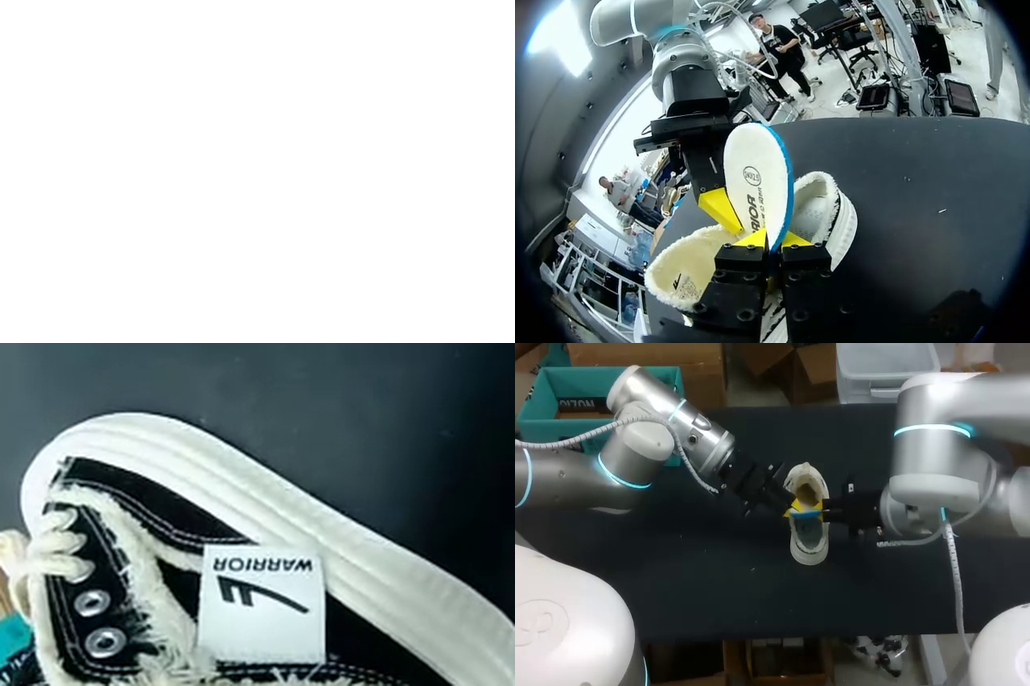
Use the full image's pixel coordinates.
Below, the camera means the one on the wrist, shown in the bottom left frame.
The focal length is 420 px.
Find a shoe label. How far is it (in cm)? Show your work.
Location: (258, 603)
Edges: (200, 604), (324, 604)
Size in the image = 324 - 200 = 124 px
Real size ≈ 3.4 cm
Depth = focal length * real size / size in the image = 420 * 3.4 / 124 = 11.5 cm
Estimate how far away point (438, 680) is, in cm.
9.7
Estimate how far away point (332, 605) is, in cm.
11.5
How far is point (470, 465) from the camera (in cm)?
10.2
